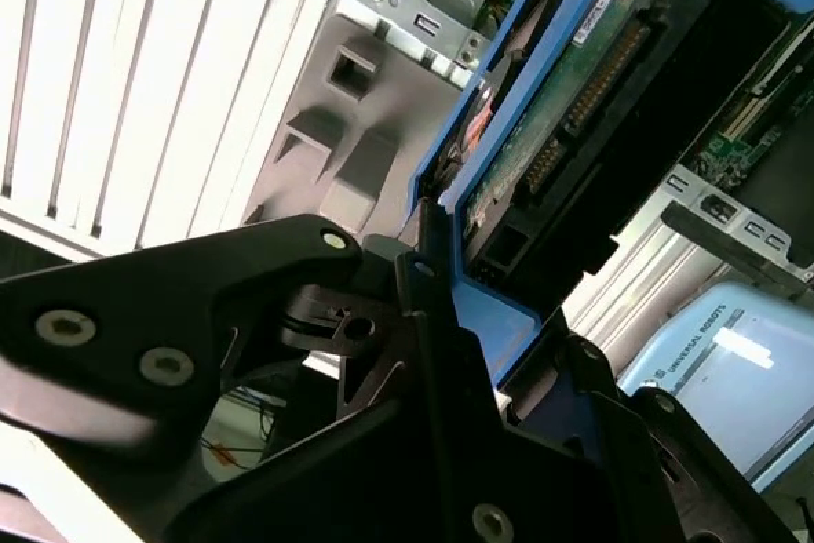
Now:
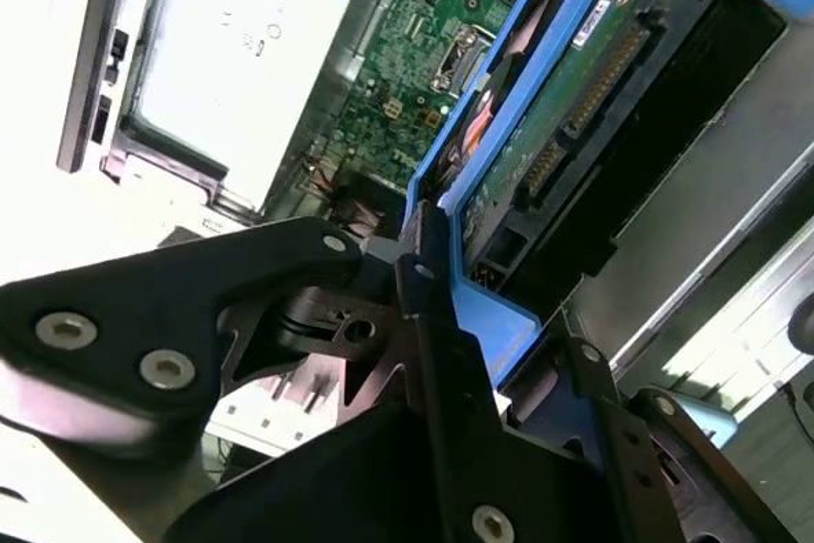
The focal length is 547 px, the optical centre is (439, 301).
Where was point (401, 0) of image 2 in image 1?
out of view
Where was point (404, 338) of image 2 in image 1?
on the gripper
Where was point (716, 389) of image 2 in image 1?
out of view
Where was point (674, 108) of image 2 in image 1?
moved
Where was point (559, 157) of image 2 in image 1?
moved
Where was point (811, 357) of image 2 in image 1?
out of view
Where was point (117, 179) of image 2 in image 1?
out of view
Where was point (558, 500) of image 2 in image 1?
on the gripper
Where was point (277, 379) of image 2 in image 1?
hidden
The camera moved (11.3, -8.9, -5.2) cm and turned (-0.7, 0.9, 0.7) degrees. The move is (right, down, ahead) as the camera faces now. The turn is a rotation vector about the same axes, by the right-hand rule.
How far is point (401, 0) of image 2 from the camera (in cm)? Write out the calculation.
In image 1: out of view, so can't triangulate
Depth by eye ~ 37.6 cm
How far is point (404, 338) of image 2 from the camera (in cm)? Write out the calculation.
In image 1: it moves with the camera, so can't triangulate
Depth by eye ~ 9.6 cm
